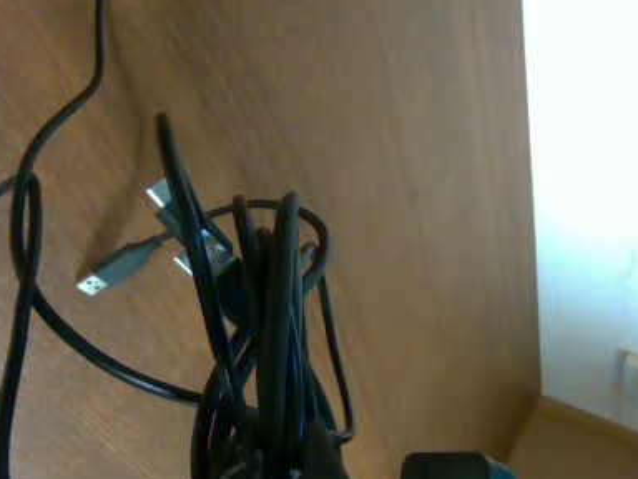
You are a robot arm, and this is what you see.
The distance from the camera to point (592,315) comes out to 867 millimetres.
In camera coordinates, point (372,105) has a depth of 432 millimetres.
The depth of point (598,148) minus the depth of point (60,281) comes out to 403 millimetres.
Point (32,22) lies at roughly 230 millimetres from the camera.
The camera is separated from point (482,122) by 590 millimetres.
From the viewpoint of this photo, point (472,321) is 710 millimetres away.
In the real scene, point (32,22) and point (472,321) are separated by 614 millimetres, point to point.
